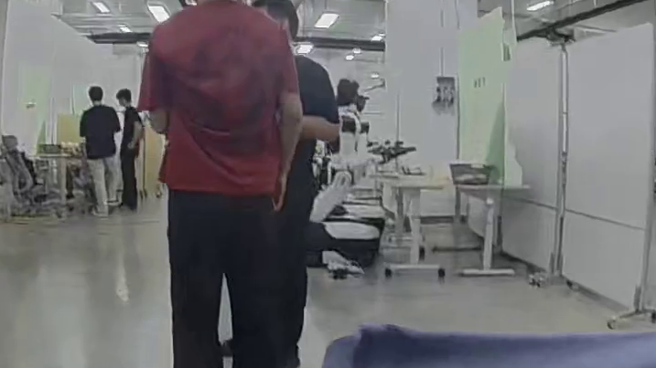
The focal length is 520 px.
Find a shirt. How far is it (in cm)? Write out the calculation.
Location: (219, 70)
Edge pixels: (202, 191), (233, 0)
Size in the image = √((233 - 202)² + (191 - 0)²) = 193 px
Physical size ≈ 58.6 cm
Depth = focal length × physical size / size in the image = 520 × 58.6 / 193 = 157.9 cm
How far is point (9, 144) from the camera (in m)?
5.658
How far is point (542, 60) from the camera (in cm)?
391.7
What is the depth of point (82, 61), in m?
7.522
